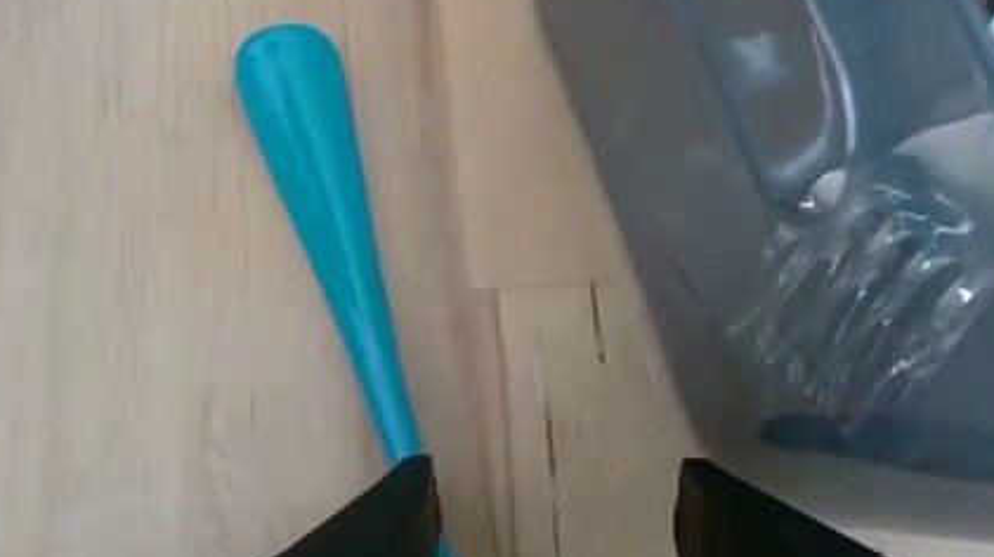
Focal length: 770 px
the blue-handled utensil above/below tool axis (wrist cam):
Up: 5.3 cm
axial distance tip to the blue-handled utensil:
3.4 cm
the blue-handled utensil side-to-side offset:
Left: 4.2 cm
